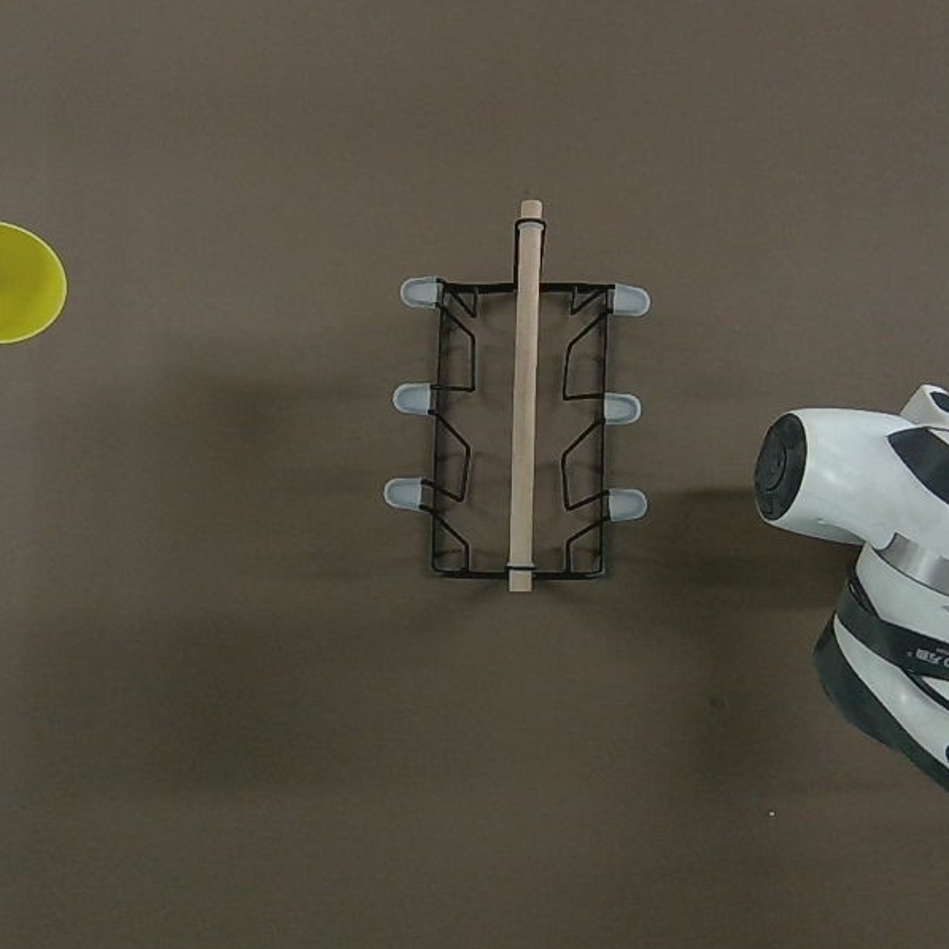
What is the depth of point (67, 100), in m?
0.89
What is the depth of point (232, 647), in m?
0.84
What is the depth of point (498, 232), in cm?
87.8
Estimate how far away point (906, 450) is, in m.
0.64
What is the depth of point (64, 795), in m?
0.82
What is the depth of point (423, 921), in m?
0.81
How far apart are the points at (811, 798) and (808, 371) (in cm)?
32.8
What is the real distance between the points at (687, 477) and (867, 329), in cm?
18.7
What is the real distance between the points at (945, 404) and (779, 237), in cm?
19.6
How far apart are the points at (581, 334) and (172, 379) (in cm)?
32.6
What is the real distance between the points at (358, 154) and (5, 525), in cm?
40.1
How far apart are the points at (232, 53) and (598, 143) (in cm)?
30.8
